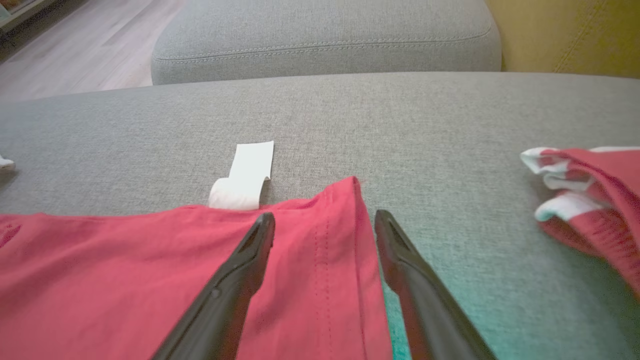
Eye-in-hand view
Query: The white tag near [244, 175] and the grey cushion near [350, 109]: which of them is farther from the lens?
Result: the grey cushion
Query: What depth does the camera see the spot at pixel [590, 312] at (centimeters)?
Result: roughly 9.3 centimeters
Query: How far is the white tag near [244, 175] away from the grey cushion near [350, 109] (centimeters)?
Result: roughly 9.2 centimeters
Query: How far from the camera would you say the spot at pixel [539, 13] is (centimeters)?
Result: roughly 28.9 centimeters
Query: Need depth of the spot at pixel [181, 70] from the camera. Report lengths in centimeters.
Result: roughly 36.0 centimeters
